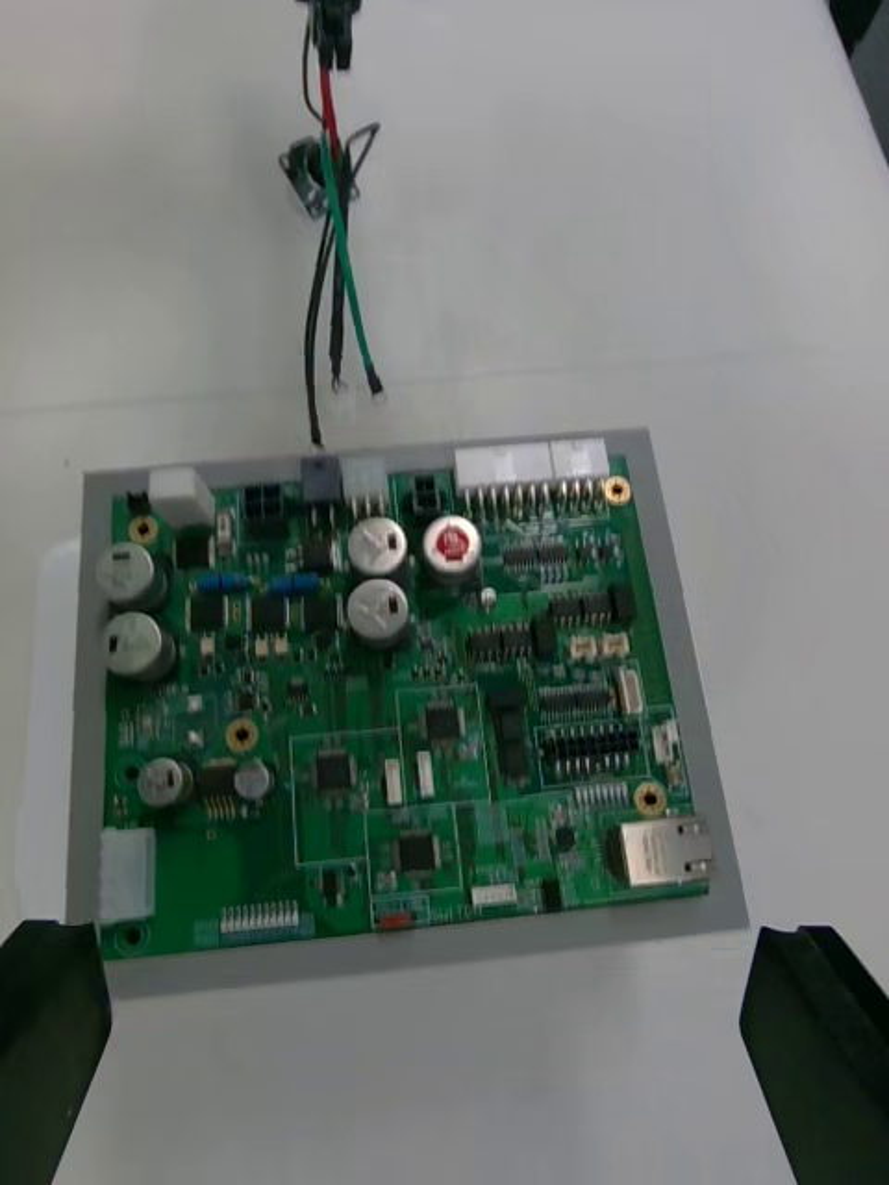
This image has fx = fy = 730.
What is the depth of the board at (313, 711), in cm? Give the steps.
Real size: about 17.2 cm
Endpoints: (106, 729), (668, 681)
Size in pixels = sqrt((668 - 106)^2 + (729 - 681)^2) = 564 px
Distance = focal length * real size / size in pixels = 730 * 17.2 / 564 = 22.3 cm
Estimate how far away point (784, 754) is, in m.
0.349
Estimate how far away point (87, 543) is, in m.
0.225
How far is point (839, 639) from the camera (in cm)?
36.9
